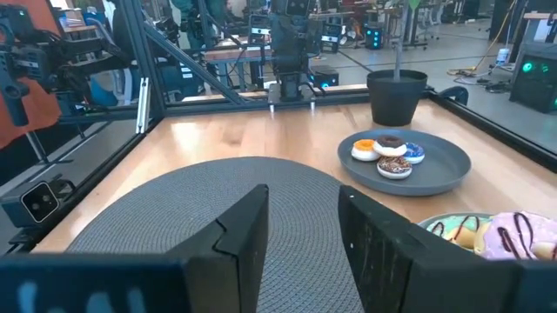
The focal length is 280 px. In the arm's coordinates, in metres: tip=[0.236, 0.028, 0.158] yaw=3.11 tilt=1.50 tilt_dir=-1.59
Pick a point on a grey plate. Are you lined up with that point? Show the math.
Grey plate: at (438, 174)
Spot straight below the gripper: below the image
Offset right in the image ≈ 0.211 m
Offset up in the image ≈ 0.278 m
Image right, in the arm's axes = (cos(yaw), sin(yaw)) = (cos(3.11), sin(3.11)) = (-1.000, 0.032)
Image up, in the arm's axes = (-sin(yaw), cos(yaw)) = (-0.032, -1.000)
Move = offset right × image right + offset up × image up = 0.211 × (-1.000, 0.032) + 0.278 × (-0.032, -1.000) = (-0.220, -0.271) m
Target = tip + move = (0.236, 0.028) + (-0.220, -0.271) = (0.016, -0.243) m
Distance to move = √((-0.220)² + (-0.271)²) = 0.349 m
Lined up (within 0.02 m)? 0.349 ≥ 0.02, so no
